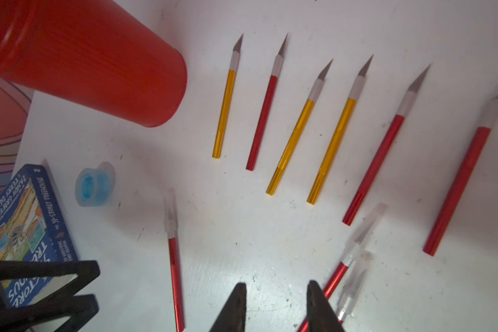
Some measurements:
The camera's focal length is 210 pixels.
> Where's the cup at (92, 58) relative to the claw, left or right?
left
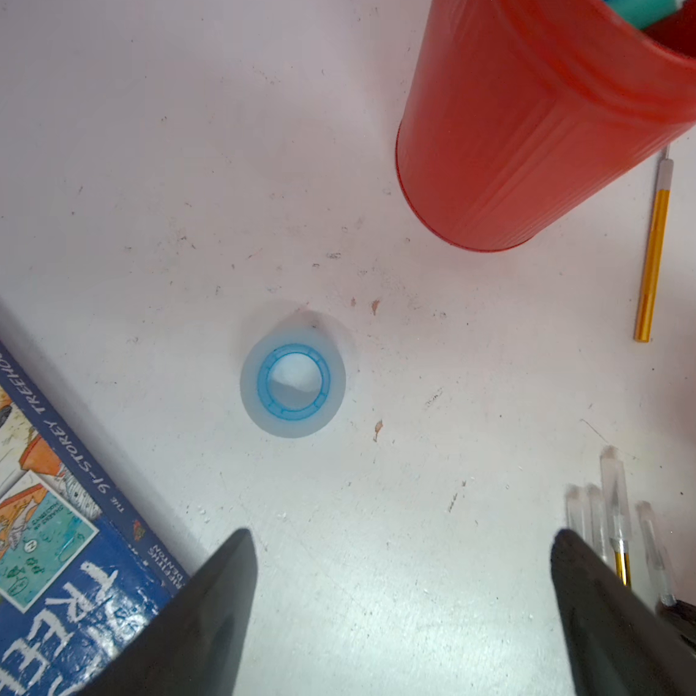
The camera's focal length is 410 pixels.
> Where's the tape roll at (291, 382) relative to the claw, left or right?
left
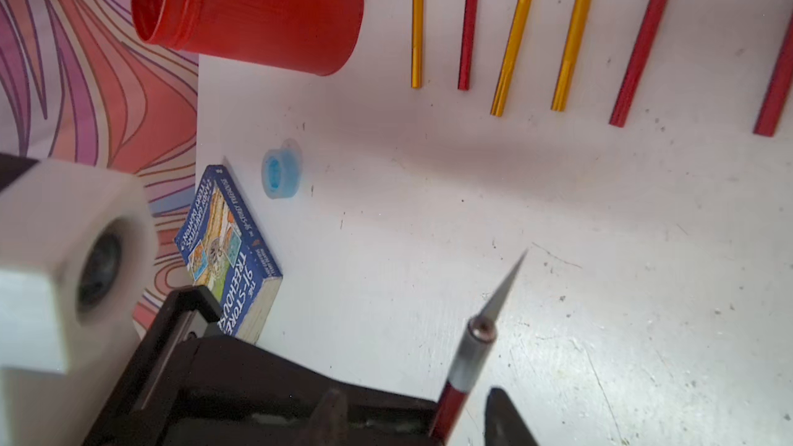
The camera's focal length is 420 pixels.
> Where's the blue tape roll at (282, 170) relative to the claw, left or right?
left
